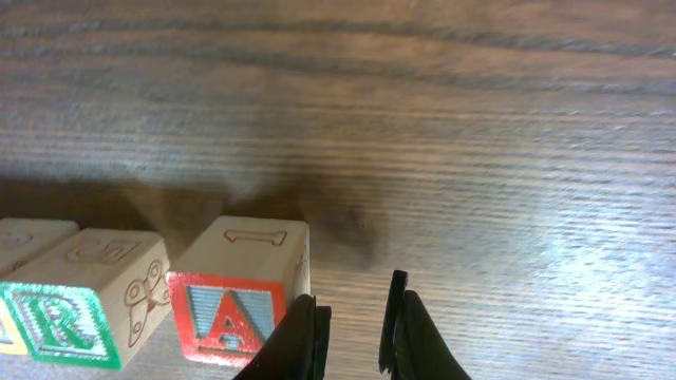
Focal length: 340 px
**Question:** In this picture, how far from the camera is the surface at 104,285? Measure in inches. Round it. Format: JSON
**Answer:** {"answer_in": 4}

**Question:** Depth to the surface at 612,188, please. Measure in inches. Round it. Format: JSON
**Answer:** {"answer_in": 4}

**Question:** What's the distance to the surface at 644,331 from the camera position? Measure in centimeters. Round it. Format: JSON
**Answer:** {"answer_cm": 11}

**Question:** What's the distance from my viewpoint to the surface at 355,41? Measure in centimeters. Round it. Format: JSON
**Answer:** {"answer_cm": 9}

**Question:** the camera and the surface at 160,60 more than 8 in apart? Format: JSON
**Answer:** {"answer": false}

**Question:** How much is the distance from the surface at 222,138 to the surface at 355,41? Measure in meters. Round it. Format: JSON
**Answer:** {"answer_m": 0.05}

